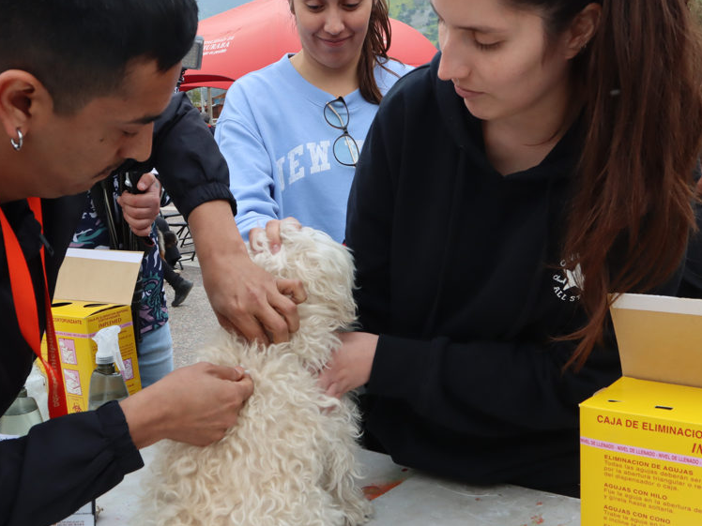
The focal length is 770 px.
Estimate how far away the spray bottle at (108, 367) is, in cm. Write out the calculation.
Edges: (100, 329), (109, 401)
Physical span ≈ 18.0 cm
Span in pixels = √((109 − 100)² + (401 − 329)²) = 73 px
Depth = focal length × physical span / span in pixels = 770 × 18.0 / 73 = 189.9 cm
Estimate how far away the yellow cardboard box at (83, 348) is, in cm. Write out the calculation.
Edges: (69, 301), (86, 410)
Physical span ≈ 30.6 cm
Span in pixels = √((86 − 69)² + (410 − 301)²) = 110 px
Depth = focal length × physical span / span in pixels = 770 × 30.6 / 110 = 214.2 cm
